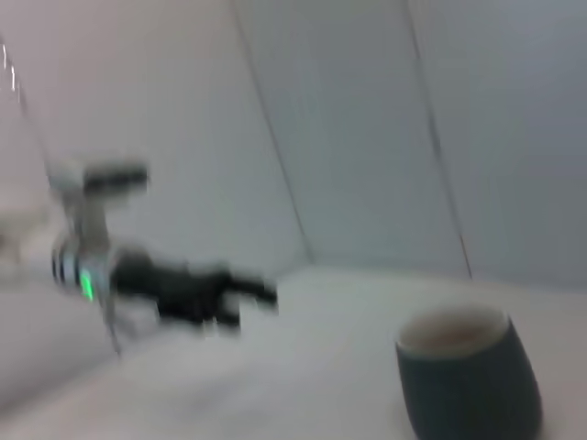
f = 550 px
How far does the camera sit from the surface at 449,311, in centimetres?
Its depth is about 42.9 centimetres.
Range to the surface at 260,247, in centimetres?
Looks like 103.8 centimetres.
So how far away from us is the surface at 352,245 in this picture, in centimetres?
93.0 centimetres, roughly.
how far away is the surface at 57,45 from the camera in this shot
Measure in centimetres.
Somewhere near 87.0 centimetres.
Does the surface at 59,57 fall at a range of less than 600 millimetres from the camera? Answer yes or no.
no
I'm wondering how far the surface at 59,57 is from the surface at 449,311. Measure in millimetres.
Around 735 millimetres, point to point.
